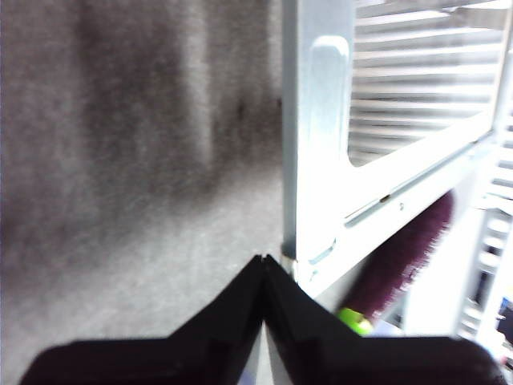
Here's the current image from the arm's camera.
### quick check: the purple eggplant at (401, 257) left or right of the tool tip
To center on the purple eggplant at (401, 257), the arm must translate right.

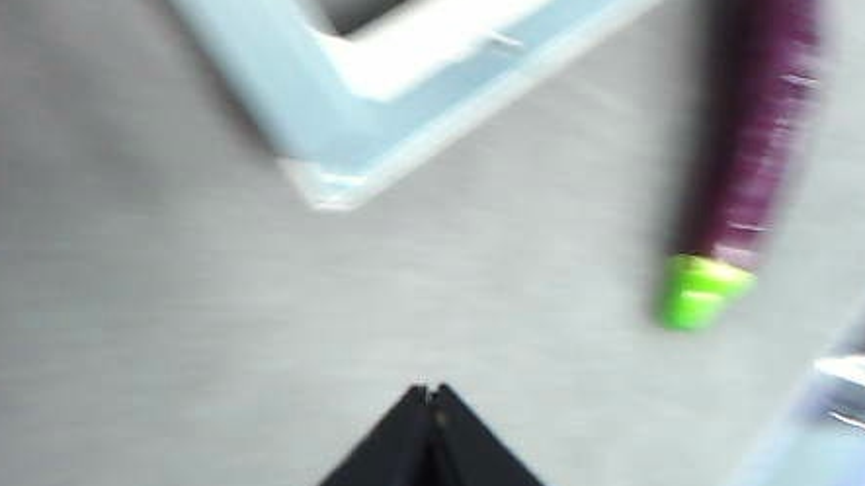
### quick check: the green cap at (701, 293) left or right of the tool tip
To center on the green cap at (701, 293), the arm must translate right.

